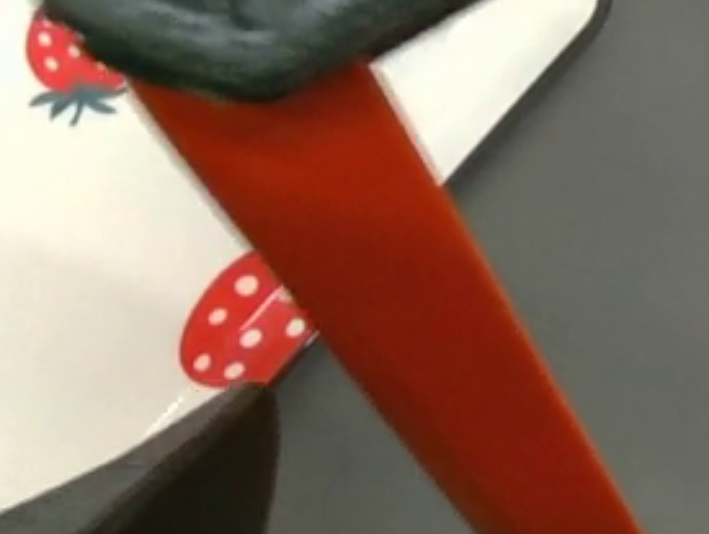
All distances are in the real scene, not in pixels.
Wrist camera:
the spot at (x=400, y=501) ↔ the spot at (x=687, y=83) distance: 23.2 centimeters
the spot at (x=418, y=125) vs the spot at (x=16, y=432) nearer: the spot at (x=16, y=432)
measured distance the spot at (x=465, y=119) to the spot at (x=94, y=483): 30.6 centimeters
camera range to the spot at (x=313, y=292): 6.3 centimeters
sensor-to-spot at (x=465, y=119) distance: 39.7 centimeters
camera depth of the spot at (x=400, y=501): 37.6 centimeters
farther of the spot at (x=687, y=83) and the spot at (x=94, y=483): the spot at (x=687, y=83)
